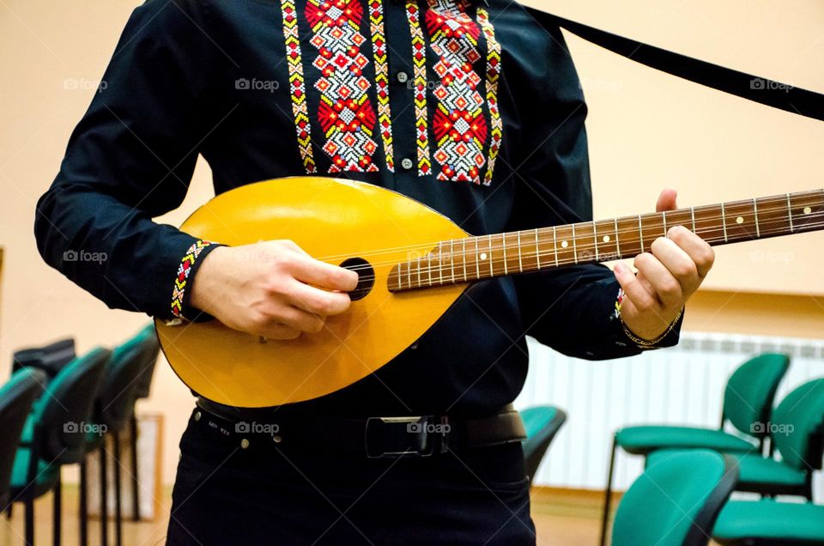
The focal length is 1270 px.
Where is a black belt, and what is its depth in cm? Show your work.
Position in the image: (375, 433)
Endpoints: (192, 417), (524, 435)
Size in pixels = sqrt((524 - 192)**2 + (435 - 417)**2) = 332 px
Physical size ~ 34.9 cm
Distance = focal length * physical size / size in pixels = 1270 * 34.9 / 332 = 133.5 cm
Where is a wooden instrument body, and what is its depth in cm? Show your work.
Position in the image: (329, 241)
Endpoints: (187, 383), (424, 205)
Size in pixels = sqrt((424 - 187)**2 + (383 - 205)**2) = 296 px
Physical size ~ 32.2 cm
Distance = focal length * physical size / size in pixels = 1270 * 32.2 / 296 = 138.2 cm
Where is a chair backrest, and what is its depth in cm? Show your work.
Position in the image: (69, 409)
Endpoints: (48, 460), (93, 348)
Size in pixels = sqrt((93 - 48)**2 + (460 - 348)**2) = 121 px
Physical size ~ 26.4 cm
Distance = focal length * physical size / size in pixels = 1270 * 26.4 / 121 = 277.1 cm
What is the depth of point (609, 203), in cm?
375.3
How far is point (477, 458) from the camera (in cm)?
136.4
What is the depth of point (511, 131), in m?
1.491
